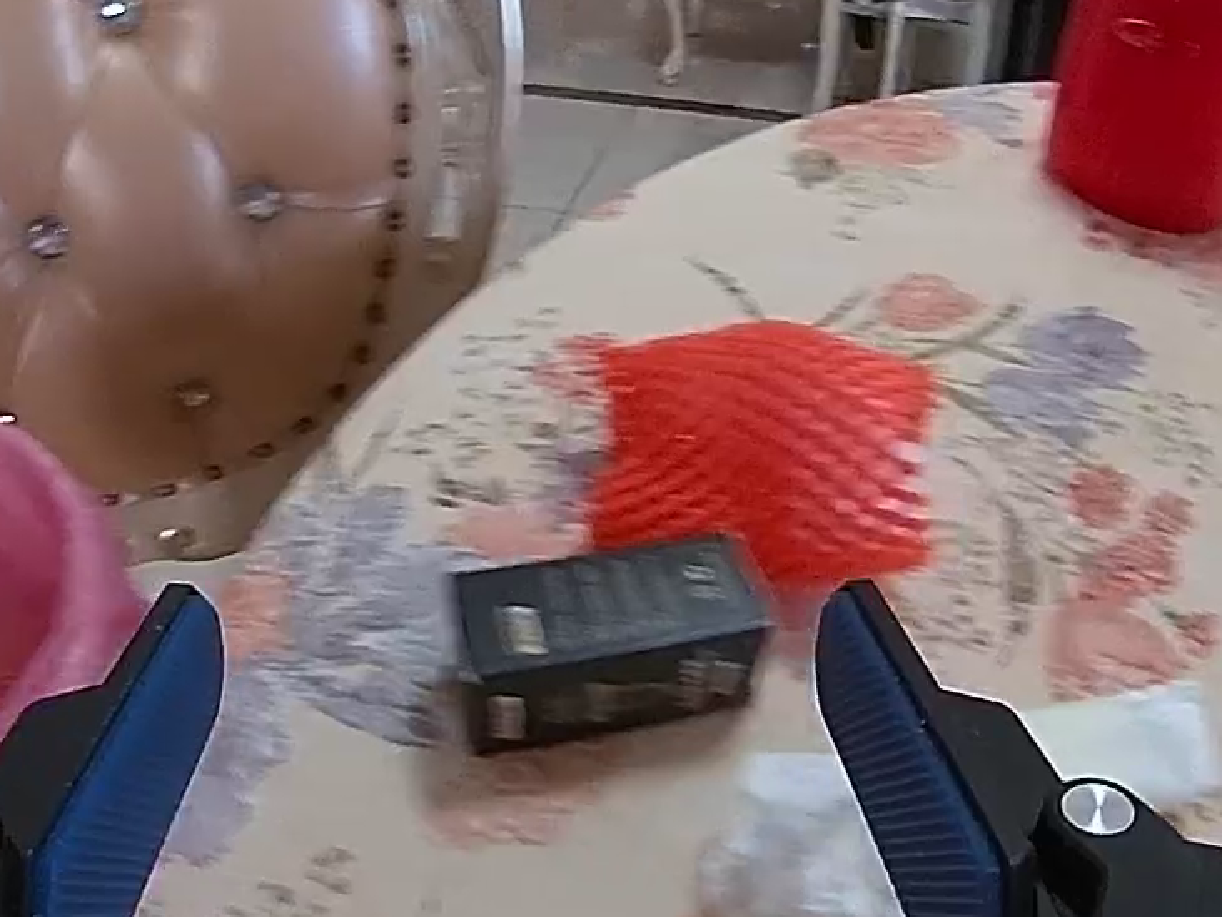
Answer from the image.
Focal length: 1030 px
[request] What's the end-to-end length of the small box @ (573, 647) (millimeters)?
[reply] 83
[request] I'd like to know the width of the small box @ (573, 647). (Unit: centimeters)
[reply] 5
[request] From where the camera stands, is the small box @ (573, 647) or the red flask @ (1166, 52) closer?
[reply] small box
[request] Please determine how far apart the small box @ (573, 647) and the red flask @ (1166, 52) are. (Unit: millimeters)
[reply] 476
